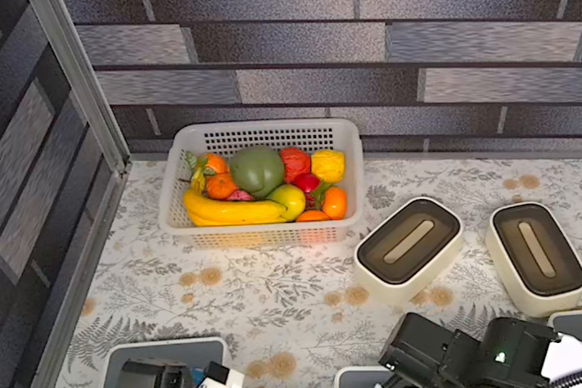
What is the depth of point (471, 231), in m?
1.116
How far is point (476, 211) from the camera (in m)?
1.149
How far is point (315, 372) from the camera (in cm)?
93.9
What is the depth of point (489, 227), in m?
1.042
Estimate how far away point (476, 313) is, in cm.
100.7
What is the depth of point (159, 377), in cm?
57.6
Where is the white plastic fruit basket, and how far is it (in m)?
(229, 182), 1.097 m
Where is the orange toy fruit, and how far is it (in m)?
(335, 201), 1.085 m
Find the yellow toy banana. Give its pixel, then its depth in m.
(203, 212), 1.020 m
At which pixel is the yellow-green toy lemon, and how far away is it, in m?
(290, 195), 1.061 m
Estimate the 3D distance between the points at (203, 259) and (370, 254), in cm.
30.4
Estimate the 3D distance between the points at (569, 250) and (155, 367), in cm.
70.2
